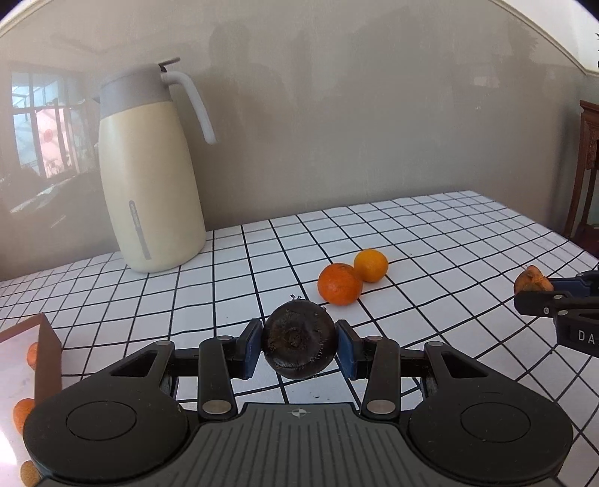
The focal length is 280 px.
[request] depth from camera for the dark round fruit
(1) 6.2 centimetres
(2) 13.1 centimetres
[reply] 2
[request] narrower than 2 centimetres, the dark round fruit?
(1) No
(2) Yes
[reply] 1
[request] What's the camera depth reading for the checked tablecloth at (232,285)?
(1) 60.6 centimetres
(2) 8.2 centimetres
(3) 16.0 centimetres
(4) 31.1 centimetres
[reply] 4
